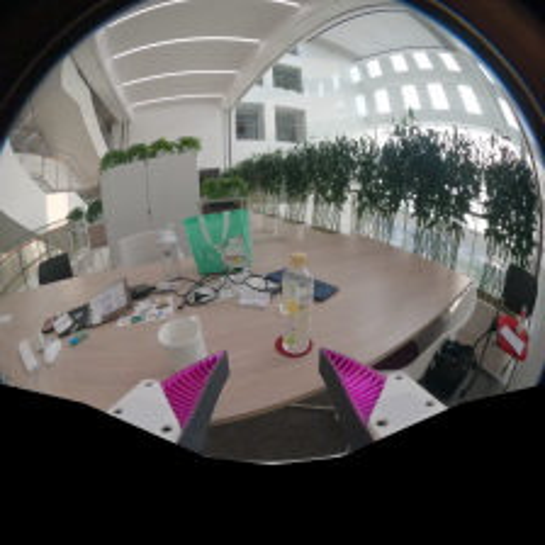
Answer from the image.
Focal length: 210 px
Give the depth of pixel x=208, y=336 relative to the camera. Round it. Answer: 0.51 metres
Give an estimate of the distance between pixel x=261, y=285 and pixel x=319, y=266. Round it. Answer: 0.32 metres
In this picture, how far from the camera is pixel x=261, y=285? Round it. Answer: 0.76 metres
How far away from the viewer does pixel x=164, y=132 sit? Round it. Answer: 6.60 metres
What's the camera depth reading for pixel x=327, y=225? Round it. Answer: 3.34 metres
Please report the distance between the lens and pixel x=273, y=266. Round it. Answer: 0.95 metres
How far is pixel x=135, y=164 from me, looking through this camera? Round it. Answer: 2.26 metres
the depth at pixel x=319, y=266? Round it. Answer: 0.94 metres
